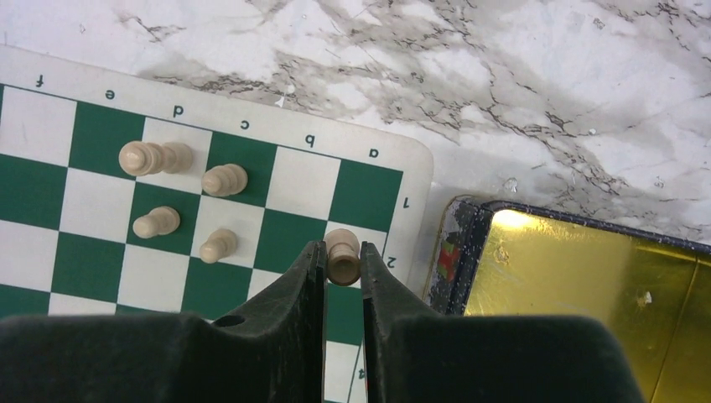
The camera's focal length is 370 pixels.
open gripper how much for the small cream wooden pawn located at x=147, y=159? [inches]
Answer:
0.6 in
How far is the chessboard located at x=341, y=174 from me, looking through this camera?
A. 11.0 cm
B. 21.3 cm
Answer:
B
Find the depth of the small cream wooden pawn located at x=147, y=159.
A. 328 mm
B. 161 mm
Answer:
B
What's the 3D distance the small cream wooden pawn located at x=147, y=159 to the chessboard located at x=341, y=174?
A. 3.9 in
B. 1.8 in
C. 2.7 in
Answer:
A
